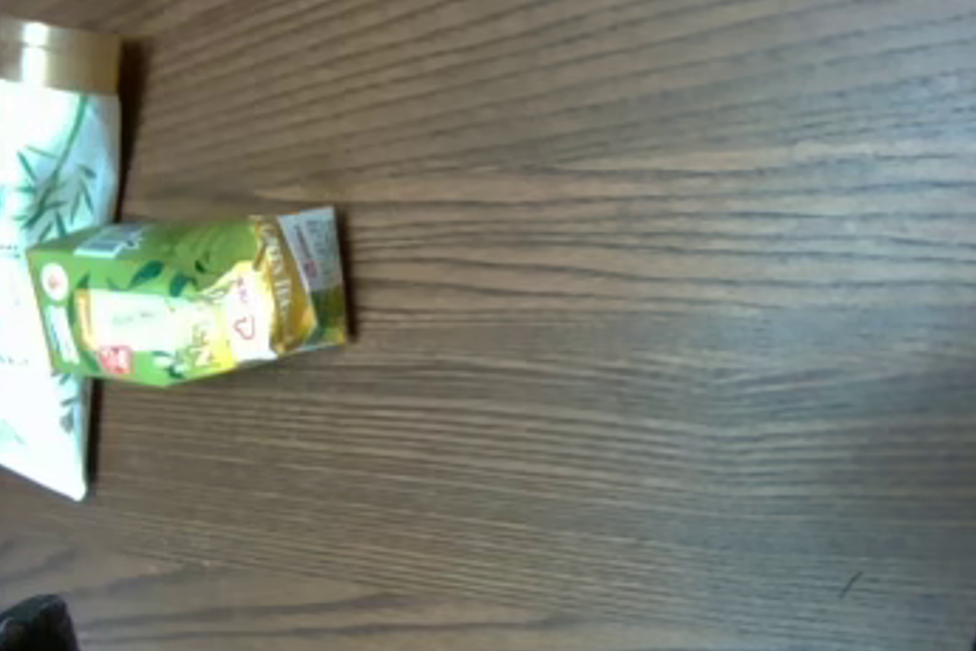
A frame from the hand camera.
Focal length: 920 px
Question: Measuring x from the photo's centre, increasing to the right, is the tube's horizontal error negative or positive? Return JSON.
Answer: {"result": "negative"}

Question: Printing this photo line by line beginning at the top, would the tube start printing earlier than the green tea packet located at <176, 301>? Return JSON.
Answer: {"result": "yes"}

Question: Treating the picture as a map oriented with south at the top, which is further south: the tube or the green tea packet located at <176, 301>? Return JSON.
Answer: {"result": "the tube"}

